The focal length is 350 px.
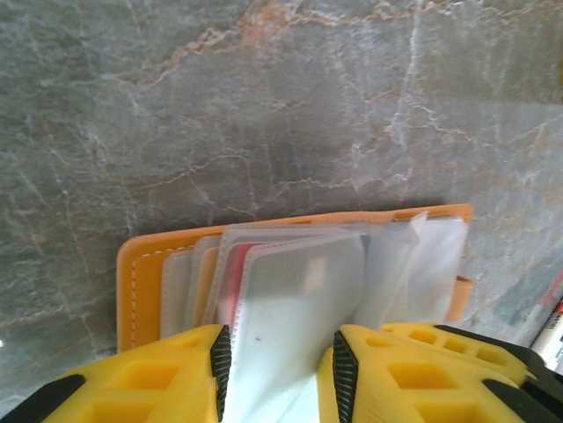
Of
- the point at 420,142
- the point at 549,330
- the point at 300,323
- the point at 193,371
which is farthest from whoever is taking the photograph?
the point at 549,330

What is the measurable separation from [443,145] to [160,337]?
0.14 m

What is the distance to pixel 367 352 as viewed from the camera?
2.88 inches

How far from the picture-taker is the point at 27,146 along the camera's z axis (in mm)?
69

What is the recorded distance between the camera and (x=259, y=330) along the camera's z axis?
0.349ft

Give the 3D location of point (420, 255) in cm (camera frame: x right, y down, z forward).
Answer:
(6.5, 1.9, 15.5)

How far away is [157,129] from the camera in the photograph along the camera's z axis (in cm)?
8.2

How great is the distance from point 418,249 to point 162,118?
11.9 cm

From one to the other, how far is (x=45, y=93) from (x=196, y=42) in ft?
0.11

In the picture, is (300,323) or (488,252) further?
(488,252)

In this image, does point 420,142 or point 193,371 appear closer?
point 193,371

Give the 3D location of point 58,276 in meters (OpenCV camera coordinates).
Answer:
(-0.051, 0.015, 0.079)

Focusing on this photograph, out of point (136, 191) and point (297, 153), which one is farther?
point (297, 153)

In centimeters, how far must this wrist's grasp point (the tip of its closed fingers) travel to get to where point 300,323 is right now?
2.4

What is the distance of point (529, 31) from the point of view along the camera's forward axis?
6.39 inches

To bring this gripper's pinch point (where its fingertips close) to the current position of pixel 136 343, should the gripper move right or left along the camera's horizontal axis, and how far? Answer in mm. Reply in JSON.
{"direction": "left", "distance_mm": 38}

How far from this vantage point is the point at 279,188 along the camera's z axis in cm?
10.8

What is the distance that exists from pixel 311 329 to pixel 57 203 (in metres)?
0.09

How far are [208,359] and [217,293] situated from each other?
0.92 inches

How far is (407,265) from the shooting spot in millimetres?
148

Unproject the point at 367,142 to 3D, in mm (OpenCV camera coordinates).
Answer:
(32, -25, 123)

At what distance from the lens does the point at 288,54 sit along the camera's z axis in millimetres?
95

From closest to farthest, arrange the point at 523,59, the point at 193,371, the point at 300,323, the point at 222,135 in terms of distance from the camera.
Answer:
the point at 193,371 → the point at 222,135 → the point at 300,323 → the point at 523,59

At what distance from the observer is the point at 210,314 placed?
95mm

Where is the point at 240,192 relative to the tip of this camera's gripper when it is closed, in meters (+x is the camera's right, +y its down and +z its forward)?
(-0.012, -0.040, 0.007)

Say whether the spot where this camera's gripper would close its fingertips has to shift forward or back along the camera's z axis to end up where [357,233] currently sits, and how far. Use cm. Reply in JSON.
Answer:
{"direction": "forward", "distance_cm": 2.8}
